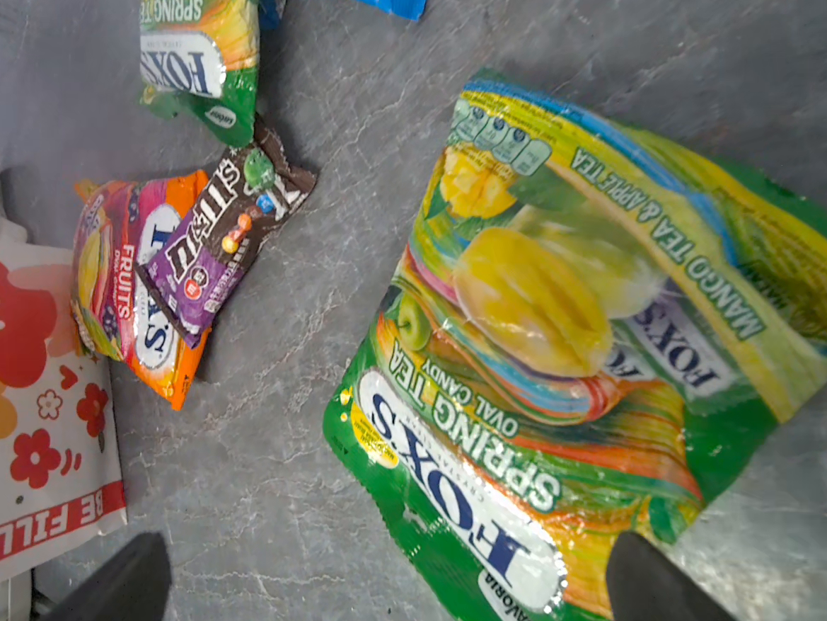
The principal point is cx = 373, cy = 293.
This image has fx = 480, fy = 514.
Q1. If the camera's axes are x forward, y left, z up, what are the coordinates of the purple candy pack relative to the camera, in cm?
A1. 24.6, 6.8, 4.6

